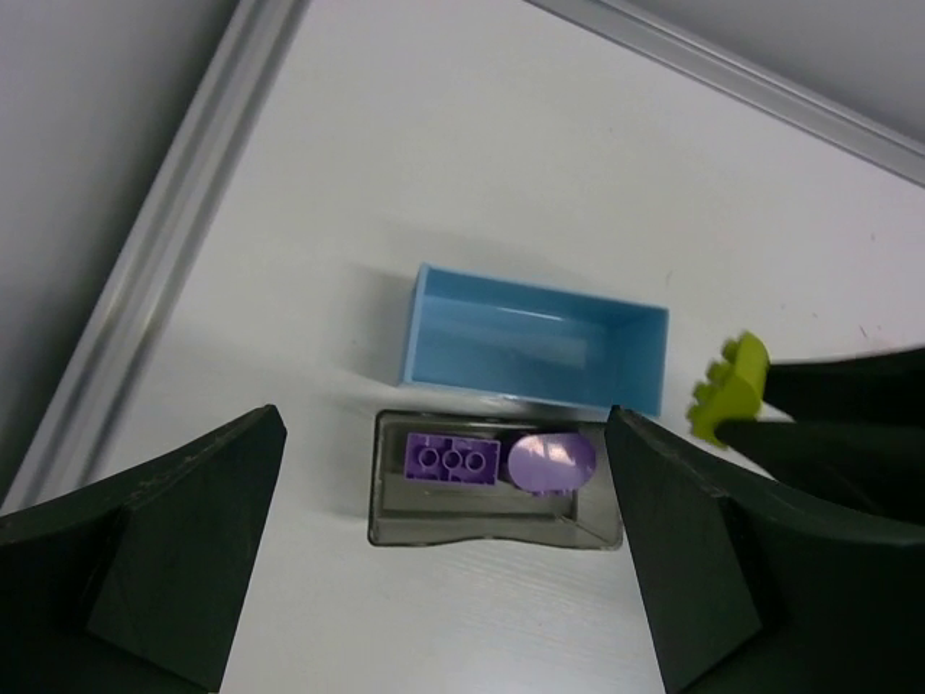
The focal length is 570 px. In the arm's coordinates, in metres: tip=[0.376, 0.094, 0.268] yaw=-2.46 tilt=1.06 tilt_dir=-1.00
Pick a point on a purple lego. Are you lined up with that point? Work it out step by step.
Purple lego: pixel (435, 459)
Where the gripper would land if lowered vertically: (388, 440)
Gap right in the image ≈ 0.031 m
Gap up in the image ≈ -0.012 m
Image right, in the arm's axes = (cos(yaw), sin(yaw)) = (cos(-2.46), sin(-2.46)) = (-0.777, -0.630)
Image up, in the arm's axes = (-sin(yaw), cos(yaw)) = (0.630, -0.777)
Move = gap right · image right + gap up · image up = 0.031 · (-0.777, -0.630) + (-0.012) · (0.630, -0.777) = (-0.032, -0.010) m
Goal = tip + move = (0.376, 0.094) + (-0.032, -0.010) = (0.344, 0.084) m
Length of the move = √((-0.032)² + (-0.010)²) = 0.034 m
Lined up (within 0.02 m)? 0.034 ≥ 0.02, so no
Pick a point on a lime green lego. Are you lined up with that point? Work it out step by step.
Lime green lego: pixel (730, 393)
Where the gripper would land if lowered vertically: (388, 440)
Gap right in the image ≈ 0.141 m
Gap up in the image ≈ 0.015 m
Image right, in the arm's axes = (cos(yaw), sin(yaw)) = (cos(-2.46), sin(-2.46)) = (-0.777, -0.630)
Image up, in the arm's axes = (-sin(yaw), cos(yaw)) = (0.630, -0.777)
Move = gap right · image right + gap up · image up = 0.141 · (-0.777, -0.630) + 0.015 · (0.630, -0.777) = (-0.100, -0.100) m
Goal = tip + move = (0.376, 0.094) + (-0.100, -0.100) = (0.276, -0.006) m
Length of the move = √((-0.100)² + (-0.100)²) = 0.141 m
Lined up (within 0.02 m)? 0.141 ≥ 0.02, so no
